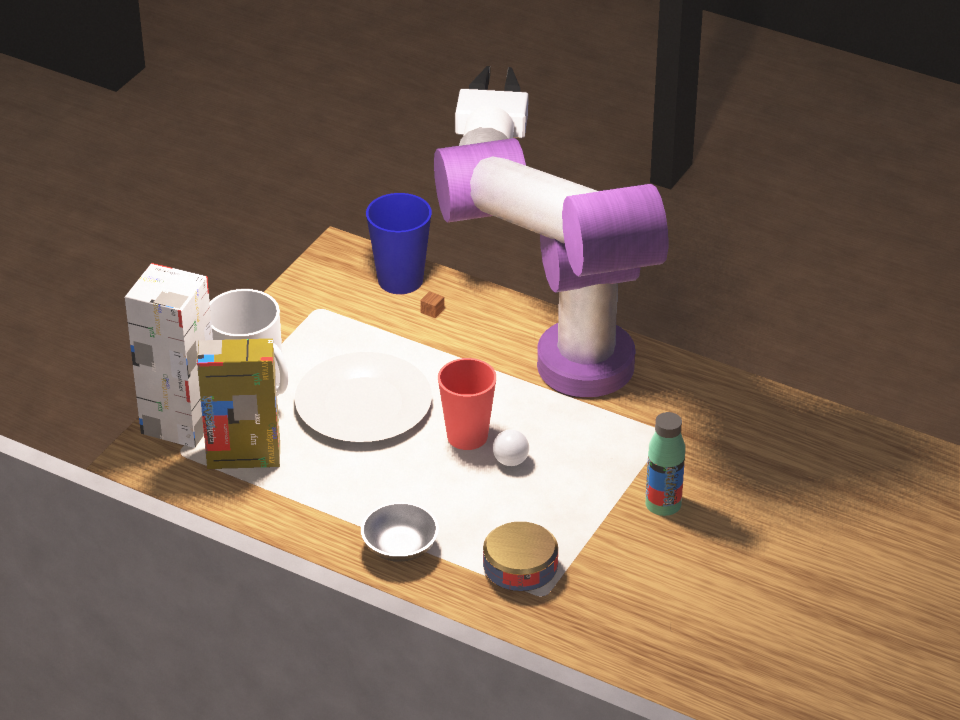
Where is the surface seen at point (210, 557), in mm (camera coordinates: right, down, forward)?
(-263, 193, 2434)

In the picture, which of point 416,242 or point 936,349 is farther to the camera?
point 936,349

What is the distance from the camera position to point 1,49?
4965 mm

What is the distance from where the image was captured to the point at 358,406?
9.954 feet

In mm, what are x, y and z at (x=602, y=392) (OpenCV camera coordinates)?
(150, 40, 3046)

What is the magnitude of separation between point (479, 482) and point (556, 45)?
86.95 inches

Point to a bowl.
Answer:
(399, 531)

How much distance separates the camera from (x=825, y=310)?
435.5 cm

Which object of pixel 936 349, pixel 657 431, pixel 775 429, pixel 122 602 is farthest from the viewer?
pixel 936 349

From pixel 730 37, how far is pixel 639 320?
92.8 cm

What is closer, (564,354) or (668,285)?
(564,354)

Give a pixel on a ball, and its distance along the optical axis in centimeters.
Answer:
(511,447), 292.9 centimeters

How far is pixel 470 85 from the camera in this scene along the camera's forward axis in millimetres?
3263

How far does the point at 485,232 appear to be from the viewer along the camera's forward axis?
4.53m

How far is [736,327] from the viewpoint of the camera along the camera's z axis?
432.0cm

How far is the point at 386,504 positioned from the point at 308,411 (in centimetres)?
20.6

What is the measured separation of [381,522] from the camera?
9.409 feet

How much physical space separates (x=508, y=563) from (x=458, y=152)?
56.9 cm

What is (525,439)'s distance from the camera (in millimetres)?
2941
